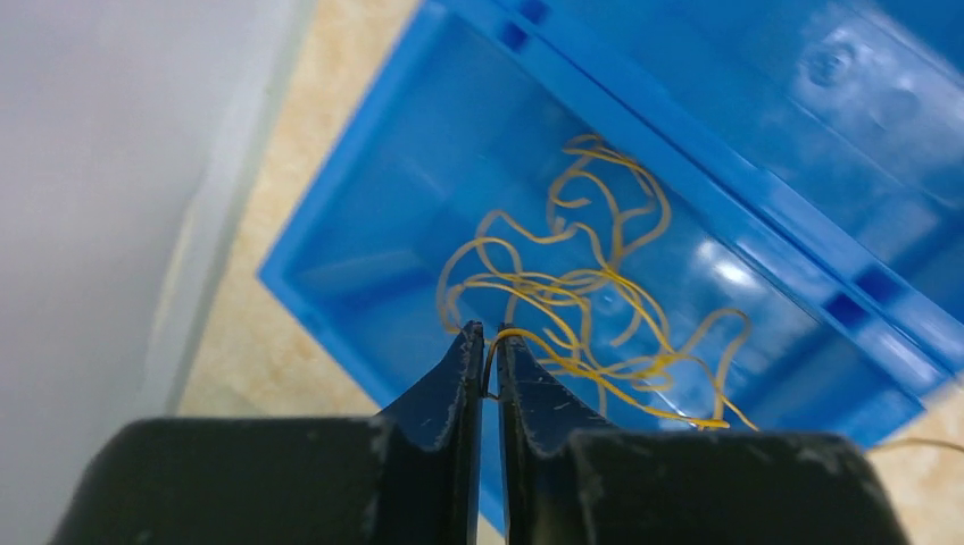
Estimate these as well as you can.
Operator: gripper to the blue three-compartment bin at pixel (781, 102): go left or go right?
Robot: Right.
Operator: Still short of the blue three-compartment bin after the jaws advance 200 millimetres straight ahead? Answer yes or no.
Robot: No.
